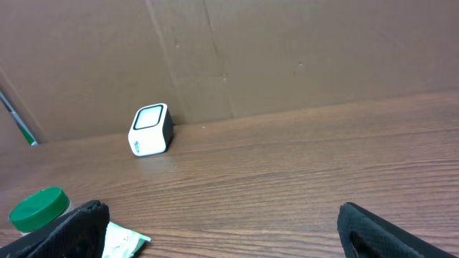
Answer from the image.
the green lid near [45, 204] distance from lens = 32.2 centimeters.
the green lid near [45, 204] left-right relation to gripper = Left.
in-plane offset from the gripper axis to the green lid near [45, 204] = Left 25.5 centimeters, down 16.0 centimeters.
